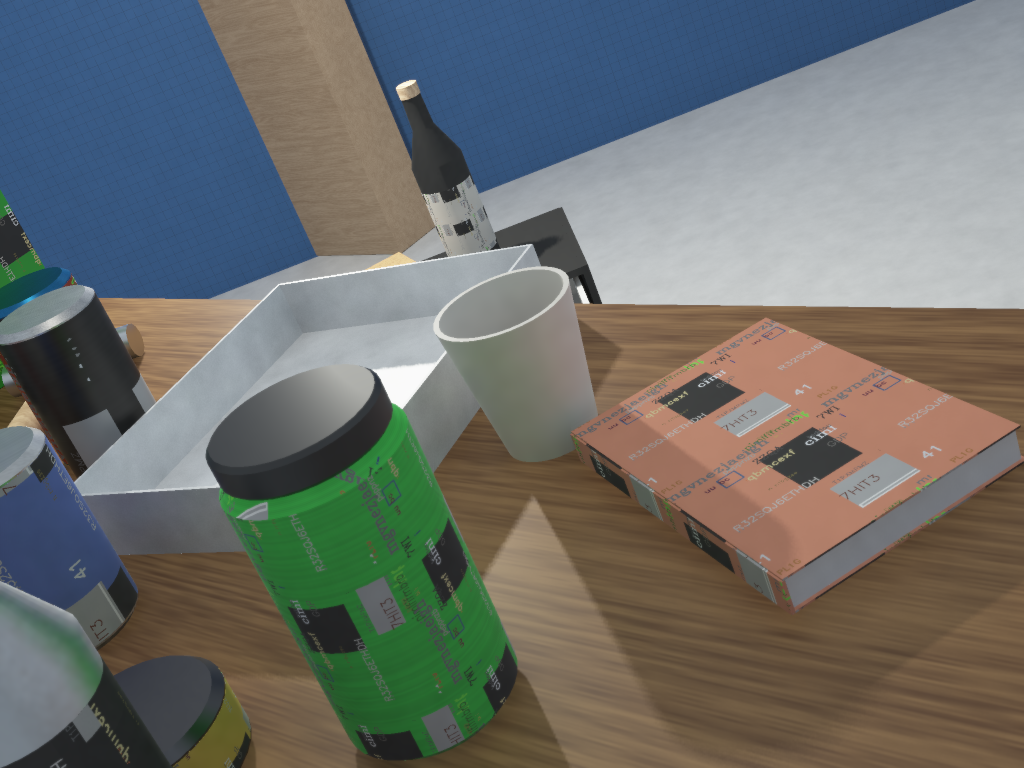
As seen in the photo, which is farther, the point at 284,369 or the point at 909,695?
the point at 284,369

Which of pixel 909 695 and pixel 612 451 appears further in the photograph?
pixel 612 451

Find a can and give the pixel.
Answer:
(75,372)

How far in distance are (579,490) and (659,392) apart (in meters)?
0.066

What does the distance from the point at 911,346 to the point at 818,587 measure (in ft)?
0.604

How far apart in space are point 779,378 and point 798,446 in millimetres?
63

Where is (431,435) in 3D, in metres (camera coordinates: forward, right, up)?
(0.737, -0.044, -0.028)

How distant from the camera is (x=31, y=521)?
0.664 m

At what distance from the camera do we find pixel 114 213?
362.8 cm

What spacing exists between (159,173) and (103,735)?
329.8 cm

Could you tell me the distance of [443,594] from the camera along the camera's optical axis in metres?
0.513

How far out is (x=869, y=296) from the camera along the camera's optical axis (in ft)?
8.055

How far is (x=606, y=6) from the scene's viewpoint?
3534 mm

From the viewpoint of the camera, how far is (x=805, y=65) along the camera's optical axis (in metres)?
3.659

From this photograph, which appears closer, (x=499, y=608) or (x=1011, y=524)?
(x=1011, y=524)

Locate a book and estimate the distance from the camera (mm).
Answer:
(795, 458), 594 mm

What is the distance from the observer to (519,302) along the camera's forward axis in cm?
72.5

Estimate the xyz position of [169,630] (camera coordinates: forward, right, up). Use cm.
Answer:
(69.3, -17.5, -12.6)

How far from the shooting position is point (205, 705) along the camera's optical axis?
0.562 meters
